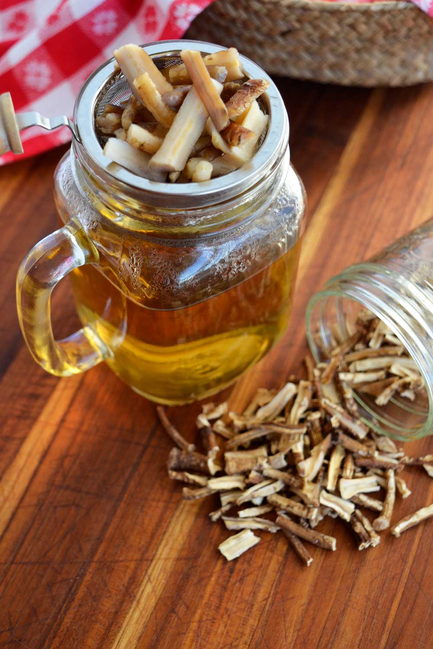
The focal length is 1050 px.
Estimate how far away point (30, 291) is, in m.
0.388
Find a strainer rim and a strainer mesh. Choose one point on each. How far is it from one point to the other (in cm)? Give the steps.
Strainer rim: at (175, 189), depth ~ 35.0 cm
Strainer mesh: at (123, 93), depth ~ 39.0 cm
Difference across the image ~ 4.6 cm
Depth difference = 39.0 - 35.0 = 4.0 cm
Total distance = sqrt(difference across the image**2 + depth difference**2) = sqrt(4.6**2 + 4.0**2) = 6.1 cm
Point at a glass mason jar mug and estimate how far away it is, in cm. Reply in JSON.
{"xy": [167, 259], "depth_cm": 37.7}
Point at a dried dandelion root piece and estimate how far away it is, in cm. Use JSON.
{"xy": [182, 133], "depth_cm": 35.5}
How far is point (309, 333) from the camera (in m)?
0.473
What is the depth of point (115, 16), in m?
0.500
